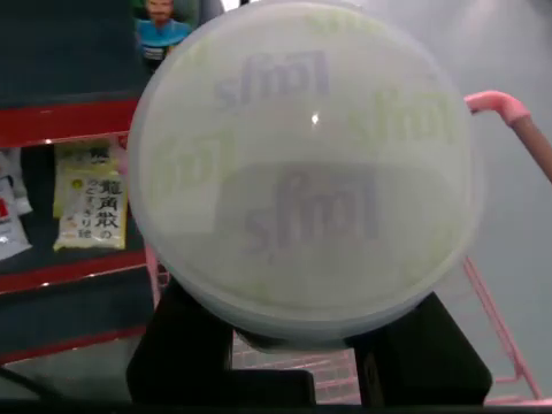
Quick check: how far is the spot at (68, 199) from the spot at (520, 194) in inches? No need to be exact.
68

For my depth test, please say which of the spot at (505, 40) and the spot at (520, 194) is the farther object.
spot at (505, 40)

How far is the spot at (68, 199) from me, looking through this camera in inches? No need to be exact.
29

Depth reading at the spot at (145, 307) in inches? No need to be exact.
41

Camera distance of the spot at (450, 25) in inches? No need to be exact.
87

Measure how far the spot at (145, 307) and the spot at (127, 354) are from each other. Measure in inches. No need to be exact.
6

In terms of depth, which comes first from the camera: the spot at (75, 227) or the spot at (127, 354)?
spot at (75, 227)

